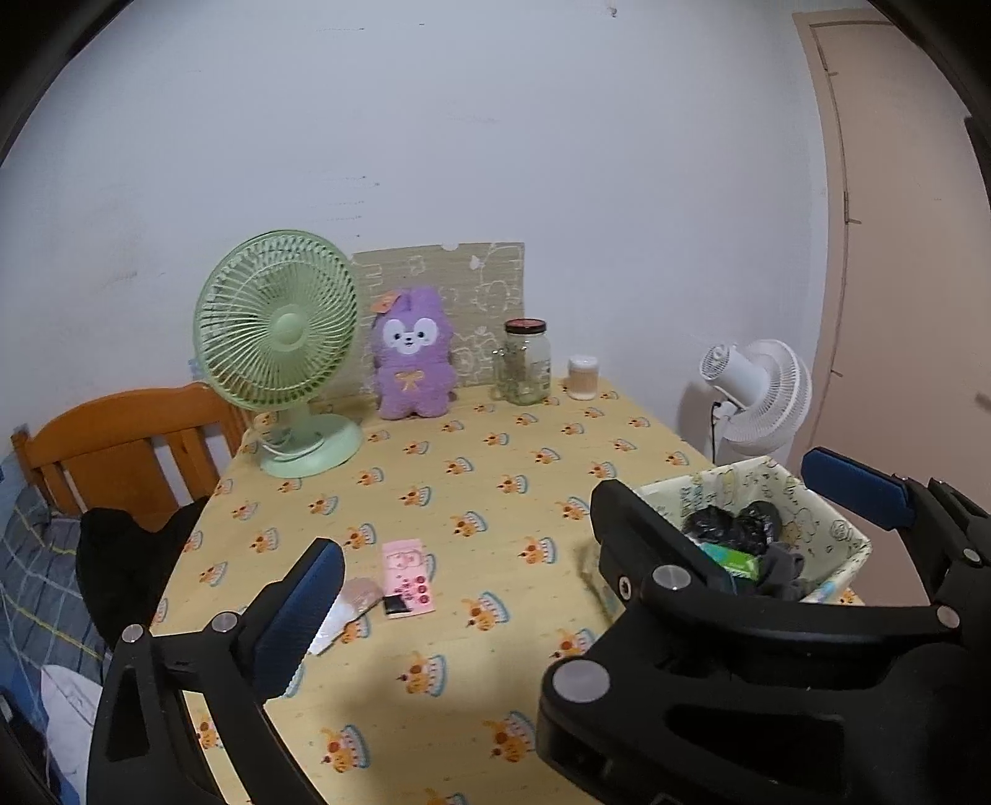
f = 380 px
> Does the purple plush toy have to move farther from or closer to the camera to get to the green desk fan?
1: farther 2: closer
2
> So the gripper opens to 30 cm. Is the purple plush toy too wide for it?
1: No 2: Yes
1
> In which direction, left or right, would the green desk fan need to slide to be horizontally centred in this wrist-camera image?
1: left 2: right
2
